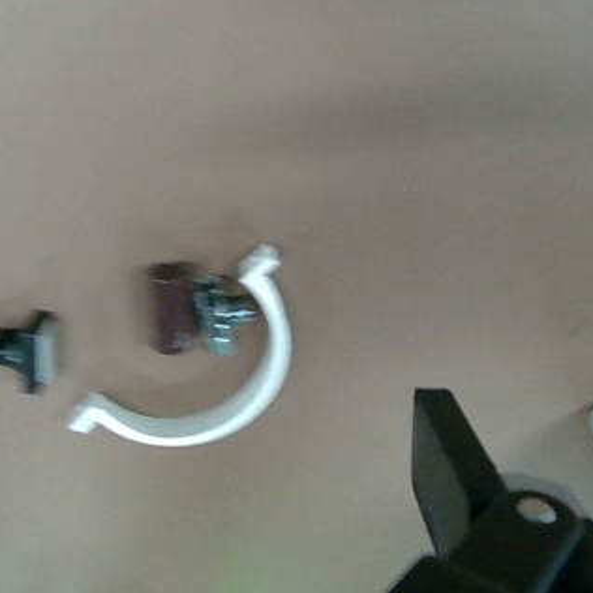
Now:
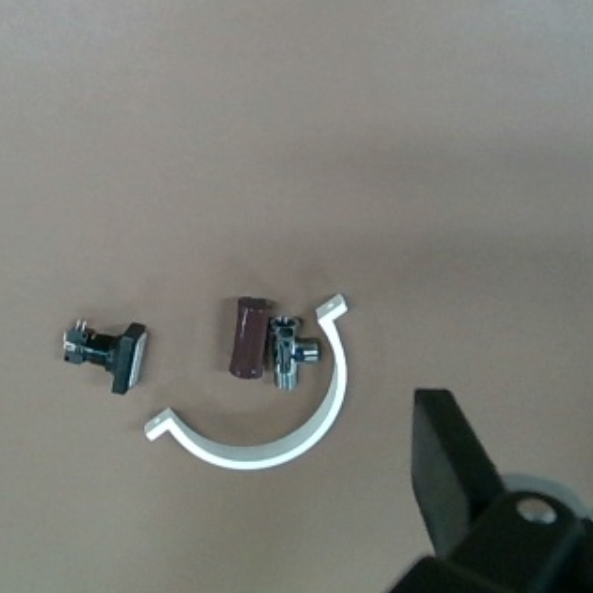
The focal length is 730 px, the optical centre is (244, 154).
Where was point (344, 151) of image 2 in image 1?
[247, 78]
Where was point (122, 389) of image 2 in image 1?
[32, 387]
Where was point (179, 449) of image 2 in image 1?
[113, 437]
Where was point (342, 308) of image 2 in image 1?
[272, 260]
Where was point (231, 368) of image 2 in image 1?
[157, 341]
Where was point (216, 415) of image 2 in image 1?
[150, 390]
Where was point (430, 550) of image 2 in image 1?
on the gripper
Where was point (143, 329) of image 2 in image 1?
[48, 316]
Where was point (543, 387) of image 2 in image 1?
[507, 304]
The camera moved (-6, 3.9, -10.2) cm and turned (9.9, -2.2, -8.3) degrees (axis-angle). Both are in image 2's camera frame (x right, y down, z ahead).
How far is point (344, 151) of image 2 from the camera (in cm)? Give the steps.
Same point in image 1: (247, 78)
Lens distortion: small
Corrected for the turn = (247, 78) rotated by (-9.9, 2.2, 8.3) degrees = (277, 207)
Parallax in x = 277 - 344 = -67 px
Pixels from centre = 277 - 244 = 33 px
Depth = (focal length × move right - pixels from centre × move ahead) / parallax = (730 × (-6) - 33 × (-10.2)) / (-67) = (-4380 - (-336.6)) / (-67) = -4043.4 / (-67) = 60.3 cm
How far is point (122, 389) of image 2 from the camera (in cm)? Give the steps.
Same point in image 1: (32, 387)
Lens distortion: small
Corrected for the turn = (32, 387) rotated by (-9.9, 2.2, 8.3) degrees = (6, 497)
Parallax in x = 6 - 122 = -116 px
Pixels from centre = 6 - 244 = -238 px
Depth = (focal length × move right - pixels from centre × move ahead) / parallax = (730 × (-6) - (-238) × (-10.2)) / (-116) = (-4380 - 2427.6) / (-116) = -6807.6 / (-116) = 58.7 cm
